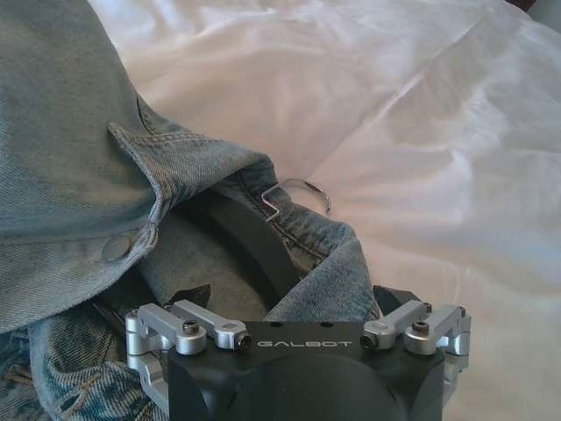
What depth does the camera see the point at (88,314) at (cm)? 19.9
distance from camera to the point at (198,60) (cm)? 37.1
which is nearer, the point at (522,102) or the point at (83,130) point at (83,130)
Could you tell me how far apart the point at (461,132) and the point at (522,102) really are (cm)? 27.0
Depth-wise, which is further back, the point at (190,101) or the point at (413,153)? point at (413,153)
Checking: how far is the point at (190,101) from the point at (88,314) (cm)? 22.2
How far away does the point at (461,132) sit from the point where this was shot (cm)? 45.3
